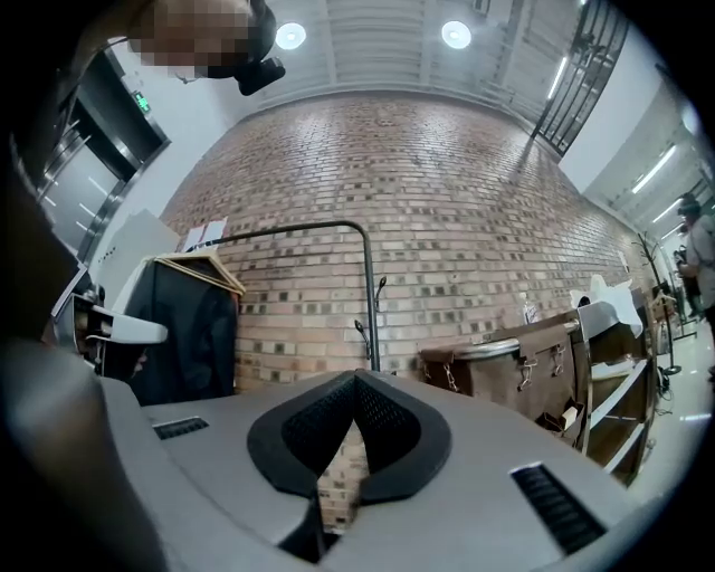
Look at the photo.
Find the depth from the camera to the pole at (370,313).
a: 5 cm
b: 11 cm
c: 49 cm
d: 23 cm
c: 49 cm

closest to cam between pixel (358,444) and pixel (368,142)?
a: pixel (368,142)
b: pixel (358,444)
b: pixel (358,444)

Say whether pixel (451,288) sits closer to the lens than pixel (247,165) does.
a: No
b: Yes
b: Yes

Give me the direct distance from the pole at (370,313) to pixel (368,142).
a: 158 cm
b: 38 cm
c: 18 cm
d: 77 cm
a: 158 cm

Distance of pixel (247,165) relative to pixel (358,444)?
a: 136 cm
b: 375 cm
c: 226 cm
c: 226 cm

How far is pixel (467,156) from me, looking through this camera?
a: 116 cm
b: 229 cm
a: 116 cm

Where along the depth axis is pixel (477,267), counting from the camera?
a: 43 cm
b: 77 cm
b: 77 cm

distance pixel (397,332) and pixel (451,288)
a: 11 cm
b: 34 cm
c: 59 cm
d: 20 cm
b: 34 cm

